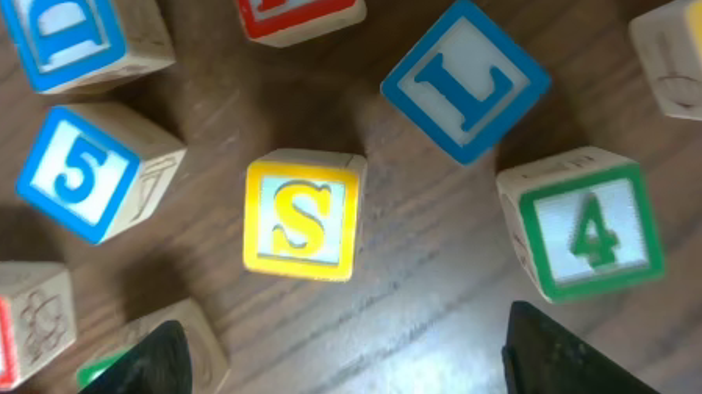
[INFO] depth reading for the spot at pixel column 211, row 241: 17 cm
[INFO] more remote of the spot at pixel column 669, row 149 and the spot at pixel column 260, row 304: The spot at pixel column 260, row 304
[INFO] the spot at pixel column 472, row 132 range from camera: 13 cm
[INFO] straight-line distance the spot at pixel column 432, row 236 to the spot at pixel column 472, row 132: 5 cm
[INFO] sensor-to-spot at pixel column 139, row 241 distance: 17 cm
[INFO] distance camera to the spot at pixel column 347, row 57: 15 cm
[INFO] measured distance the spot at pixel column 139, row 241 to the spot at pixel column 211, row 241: 3 cm
